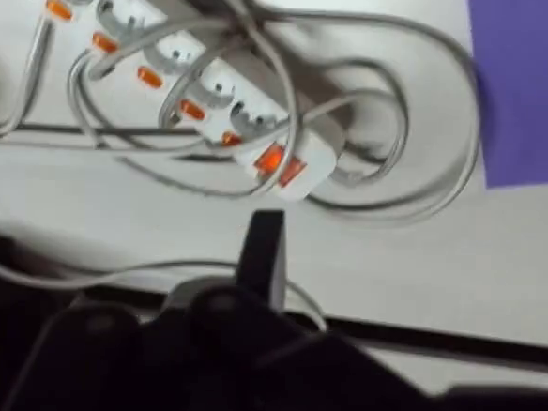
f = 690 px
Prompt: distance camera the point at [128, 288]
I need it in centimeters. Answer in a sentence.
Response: The depth of the point at [128, 288] is 76.1 centimeters.

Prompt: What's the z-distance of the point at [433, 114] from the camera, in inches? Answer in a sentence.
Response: The distance from the camera to the point at [433, 114] is 22.6 inches.

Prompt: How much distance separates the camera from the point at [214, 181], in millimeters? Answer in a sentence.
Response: In this image, the depth of the point at [214, 181] is roughly 659 millimeters.

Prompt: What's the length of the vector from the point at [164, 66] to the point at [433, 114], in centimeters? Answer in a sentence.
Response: The distance from the point at [164, 66] to the point at [433, 114] is 22.5 centimeters.

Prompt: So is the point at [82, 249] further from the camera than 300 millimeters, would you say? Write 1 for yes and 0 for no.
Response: 1

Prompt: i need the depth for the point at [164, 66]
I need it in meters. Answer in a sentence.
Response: The estimated depth of the point at [164, 66] from the camera is 0.543 meters.

